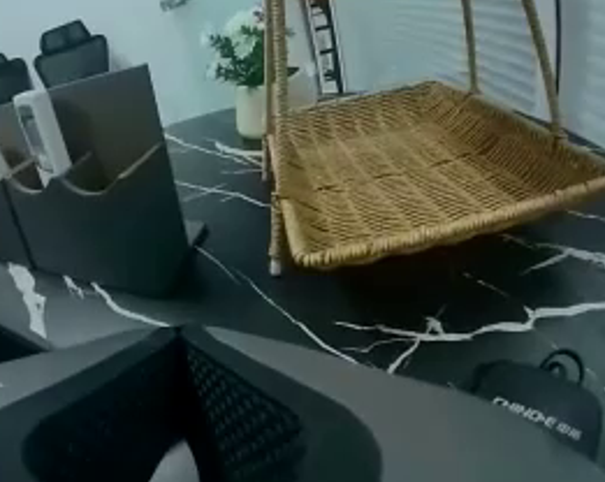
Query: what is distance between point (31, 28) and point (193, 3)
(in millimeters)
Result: 1247
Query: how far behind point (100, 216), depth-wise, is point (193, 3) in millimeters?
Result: 1575
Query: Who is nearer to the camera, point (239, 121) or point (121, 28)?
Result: point (239, 121)
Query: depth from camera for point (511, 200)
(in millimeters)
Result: 255
